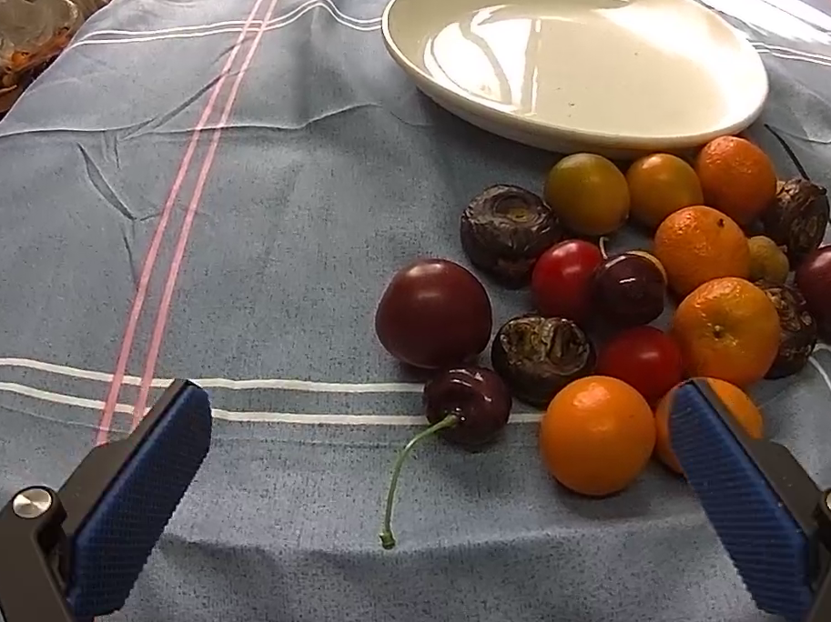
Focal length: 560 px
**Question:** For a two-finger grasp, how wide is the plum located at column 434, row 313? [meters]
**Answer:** roughly 0.041 meters

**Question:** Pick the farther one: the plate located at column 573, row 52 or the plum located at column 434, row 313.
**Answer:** the plate

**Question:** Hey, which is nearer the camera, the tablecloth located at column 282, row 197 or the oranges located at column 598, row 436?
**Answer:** the oranges

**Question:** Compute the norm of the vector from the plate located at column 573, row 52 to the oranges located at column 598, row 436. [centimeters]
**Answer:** roughly 29.2 centimeters

